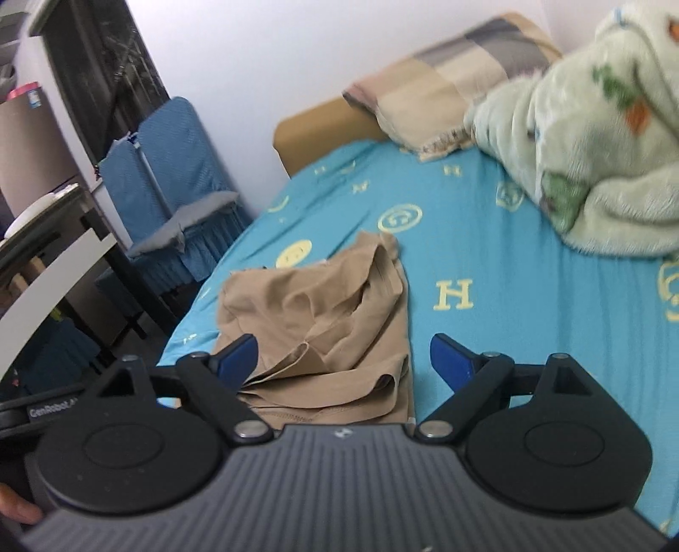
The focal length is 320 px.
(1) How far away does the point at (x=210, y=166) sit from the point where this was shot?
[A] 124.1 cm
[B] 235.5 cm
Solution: A
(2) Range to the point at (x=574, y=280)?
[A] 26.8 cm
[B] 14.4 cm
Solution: A
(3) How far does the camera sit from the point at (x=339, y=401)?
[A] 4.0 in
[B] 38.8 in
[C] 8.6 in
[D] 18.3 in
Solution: C
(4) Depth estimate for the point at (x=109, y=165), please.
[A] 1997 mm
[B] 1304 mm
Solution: B
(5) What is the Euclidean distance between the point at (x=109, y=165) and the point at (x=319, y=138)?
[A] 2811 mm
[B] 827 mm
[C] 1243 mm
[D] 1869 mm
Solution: C
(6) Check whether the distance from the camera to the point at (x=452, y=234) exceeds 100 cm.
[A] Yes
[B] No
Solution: B
